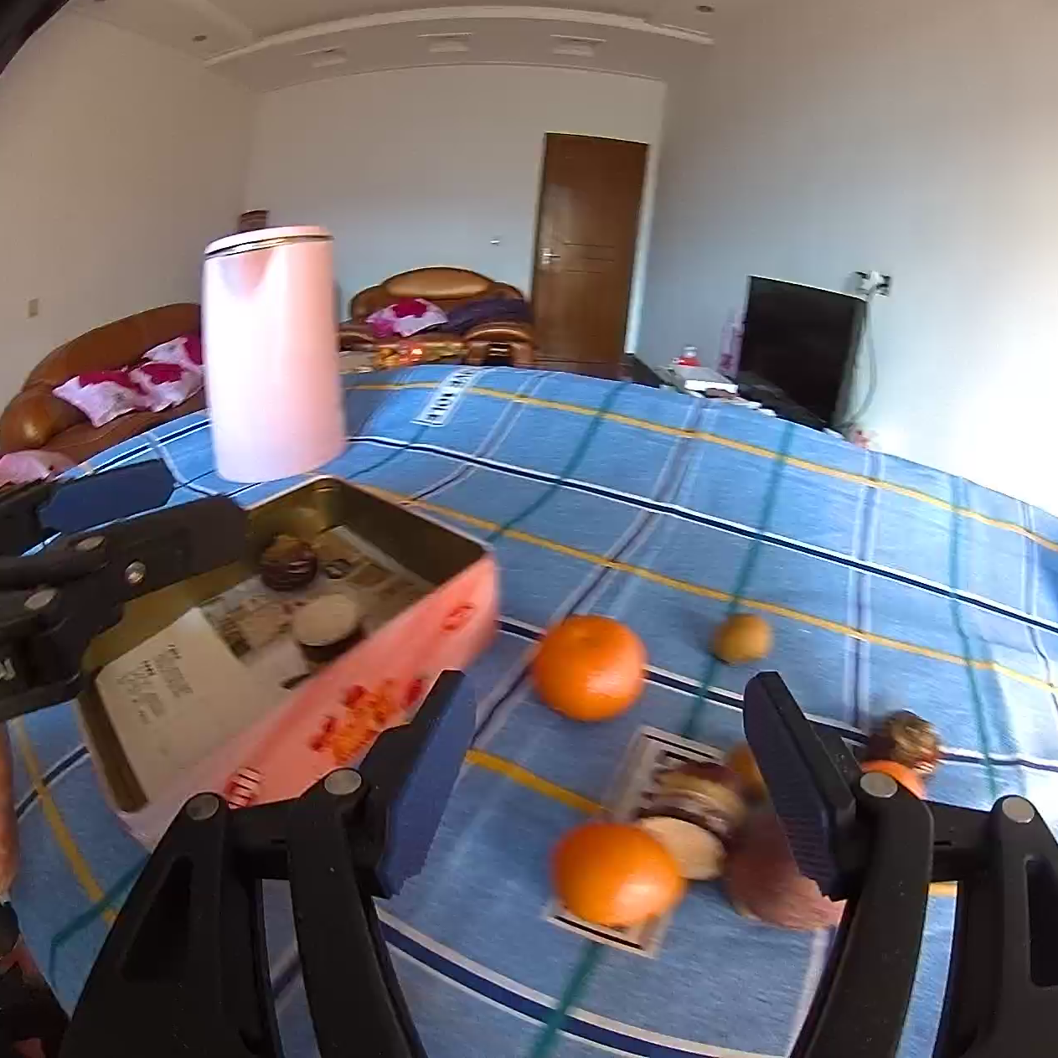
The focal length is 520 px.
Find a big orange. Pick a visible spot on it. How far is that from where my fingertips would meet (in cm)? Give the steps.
Where the fingertips would meet: pixel (610, 688), depth ≈ 12.9 cm
Big orange: pixel (589, 666), depth ≈ 19.8 cm
Forward = object depth − fingertip depth = 19.8 − 12.9 = 6.9 cm
Right of the fingertips ≈ -0.8 cm
Down from the fingertips ≈ 1.0 cm
Straight-line distance = √(forward² + right² + down²) = √(6.9² + (-0.8)² + 1.0²) = 7.0 cm
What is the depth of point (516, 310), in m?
3.284
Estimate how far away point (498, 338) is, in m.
3.070
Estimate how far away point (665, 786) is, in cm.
15.8
